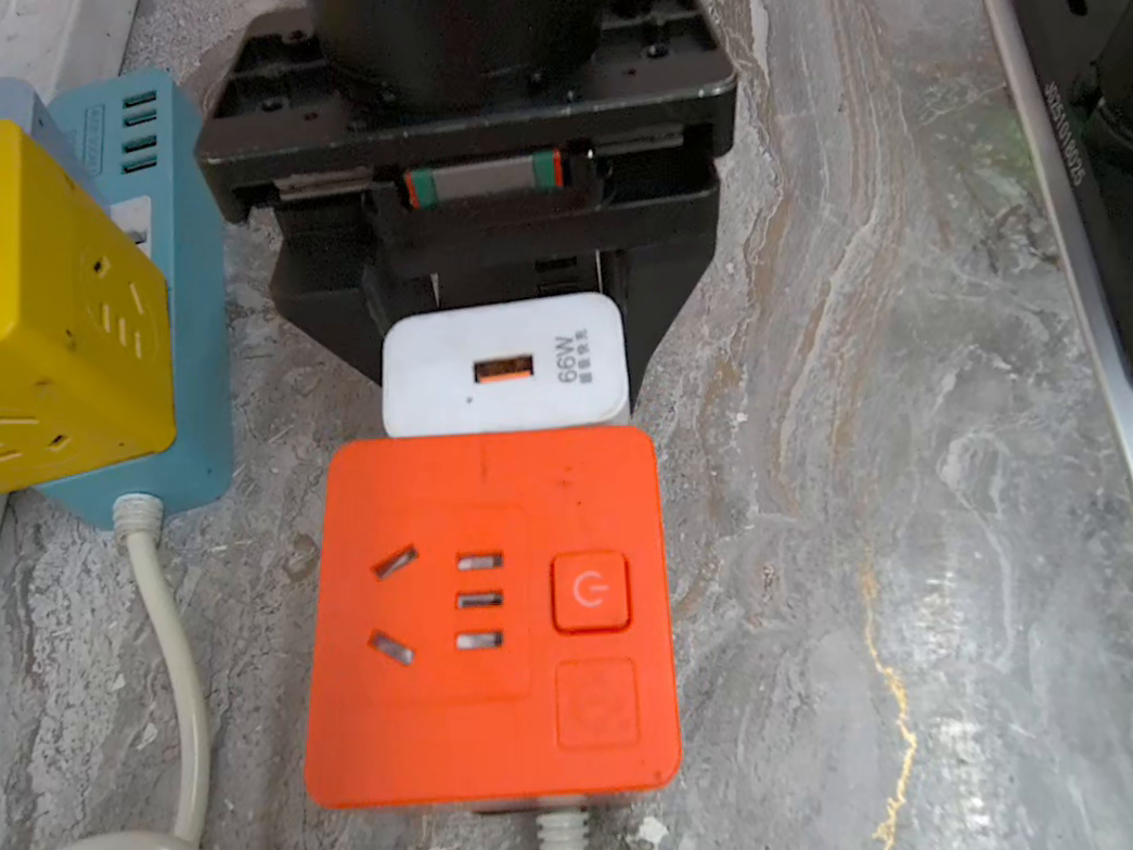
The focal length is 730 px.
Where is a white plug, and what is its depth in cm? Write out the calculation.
Pixel: (522, 364)
Edges: (383, 373), (625, 356)
Apparent size = √((625 - 383)² + (373 - 356)²) = 243 px
True size ≈ 5.0 cm
Distance from the camera = focal length × true size / apparent size = 730 × 5.0 / 243 = 15.0 cm
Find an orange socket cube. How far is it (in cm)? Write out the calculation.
Pixel: (492, 690)
Edges: (316, 631), (668, 609)
Apparent size = √((668 - 316)² + (631 - 609)²) = 353 px
True size ≈ 6.4 cm
Distance from the camera = focal length × true size / apparent size = 730 × 6.4 / 353 = 13.2 cm
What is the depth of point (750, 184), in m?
0.27
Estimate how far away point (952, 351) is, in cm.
23.5
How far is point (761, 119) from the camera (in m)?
0.28
